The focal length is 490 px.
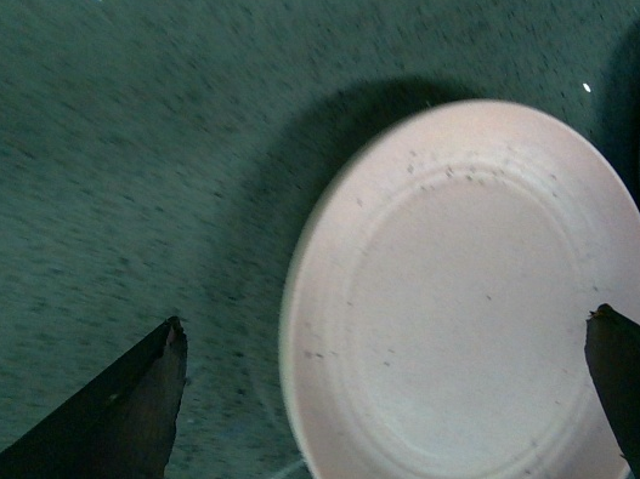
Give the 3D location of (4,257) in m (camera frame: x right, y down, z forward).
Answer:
(-0.120, 0.007, 0.187)

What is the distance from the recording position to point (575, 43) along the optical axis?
291mm

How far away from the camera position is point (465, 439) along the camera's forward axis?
0.246 metres

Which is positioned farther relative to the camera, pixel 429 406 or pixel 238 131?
pixel 429 406

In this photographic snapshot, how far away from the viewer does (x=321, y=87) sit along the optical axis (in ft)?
0.763

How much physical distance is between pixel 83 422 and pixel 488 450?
232 millimetres

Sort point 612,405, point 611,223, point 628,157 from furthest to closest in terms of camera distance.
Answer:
point 628,157 > point 611,223 > point 612,405

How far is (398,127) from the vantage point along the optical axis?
213 millimetres

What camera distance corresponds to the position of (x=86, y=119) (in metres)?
0.198

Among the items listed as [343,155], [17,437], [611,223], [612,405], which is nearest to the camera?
[612,405]

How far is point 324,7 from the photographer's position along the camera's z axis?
0.769 ft

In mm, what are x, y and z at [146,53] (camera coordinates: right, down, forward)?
(-74, -79, 206)

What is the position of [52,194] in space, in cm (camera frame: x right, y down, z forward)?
(-10.5, -1.8, 19.3)

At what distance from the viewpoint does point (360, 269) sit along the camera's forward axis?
0.739 ft

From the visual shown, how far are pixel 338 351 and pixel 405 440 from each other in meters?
0.058

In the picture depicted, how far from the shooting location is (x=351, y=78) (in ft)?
0.782

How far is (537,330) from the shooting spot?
0.263m

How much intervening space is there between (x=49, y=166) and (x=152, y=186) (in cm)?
3.9

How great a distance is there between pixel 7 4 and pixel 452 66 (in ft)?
0.676

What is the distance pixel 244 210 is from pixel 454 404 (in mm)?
143

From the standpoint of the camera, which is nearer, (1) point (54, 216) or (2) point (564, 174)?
(1) point (54, 216)

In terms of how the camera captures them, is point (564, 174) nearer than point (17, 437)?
No

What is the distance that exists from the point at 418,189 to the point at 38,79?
169mm
